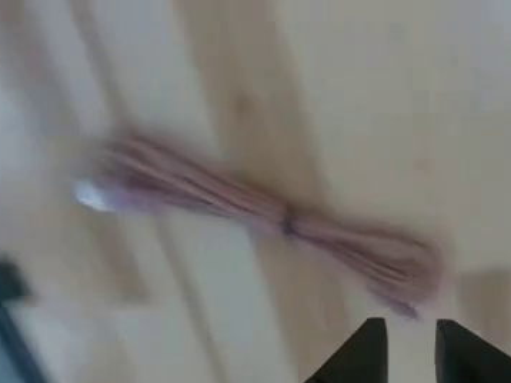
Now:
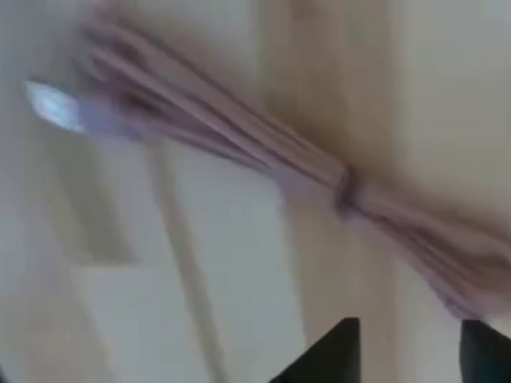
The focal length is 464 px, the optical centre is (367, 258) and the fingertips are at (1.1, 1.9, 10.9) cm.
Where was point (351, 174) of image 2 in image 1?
[289, 211]
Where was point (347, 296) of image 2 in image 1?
[309, 303]
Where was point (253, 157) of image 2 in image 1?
[223, 209]
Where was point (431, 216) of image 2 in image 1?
[354, 233]
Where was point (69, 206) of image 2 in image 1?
[103, 265]
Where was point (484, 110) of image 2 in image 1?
[376, 150]
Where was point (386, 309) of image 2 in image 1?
[338, 309]
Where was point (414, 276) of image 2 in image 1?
[353, 281]
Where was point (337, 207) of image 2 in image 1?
[285, 237]
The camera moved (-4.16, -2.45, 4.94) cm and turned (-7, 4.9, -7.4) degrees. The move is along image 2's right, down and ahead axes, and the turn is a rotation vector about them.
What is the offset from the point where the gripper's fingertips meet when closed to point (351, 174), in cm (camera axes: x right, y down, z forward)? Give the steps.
Match in image 1: (289, 211)
Lens distortion: small
Without the rotation = (289, 211) rotated by (7, -4.9, 7.4) degrees = (256, 139)
Disparity in x = 256 - 351 = -95 px
Pixels from centre = 256 - 367 = -111 px
Depth = (focal length · move right - pixels from centre · move ahead) / disparity = (464 · (-4.16) - (-111) · 4.94) / (-95) = (-1930.24 - (-548.34)) / (-95) = -1381.9 / (-95) = 14.5 cm
Right of the camera = (x - centre x) · depth / focal length = (351 - 367) · 14.5 / 464 = -0.5 cm
Down from the camera = (y - centre y) · depth / focal length = (174 - 258) · 14.5 / 464 = -2.6 cm
From the fingertips = (right, down, depth) - fingertips = (-0.5, -2.6, 14.5) - (1.1, 1.9, 10.9) = (-1.6, -4.5, 3.6) cm
Between the fingers? no
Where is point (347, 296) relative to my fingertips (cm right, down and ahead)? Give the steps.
Match in image 1: (309, 303)
Lens distortion: small
Without the rotation = (309, 303) rotated by (7, -4.9, 7.4) degrees = (267, 236)
Disparity in x = 267 - 347 = -80 px
Pixels from centre = 267 - 367 = -100 px
Depth = (focal length · move right - pixels from centre · move ahead) / disparity = (464 · (-4.16) - (-100) · 4.94) / (-80) = (-1930.24 - (-494)) / (-80) = -1436.24 / (-80) = 18.0 cm
Right of the camera = (x - centre x) · depth / focal length = (347 - 367) · 18.0 / 464 = -0.8 cm
Down from the camera = (y - centre y) · depth / focal length = (296 - 258) · 18.0 / 464 = 1.5 cm
From the fingertips = (right, down, depth) - fingertips = (-0.8, 1.5, 18.0) - (1.1, 1.9, 10.9) = (-1.9, -0.4, 7.1) cm
Between the fingers? no
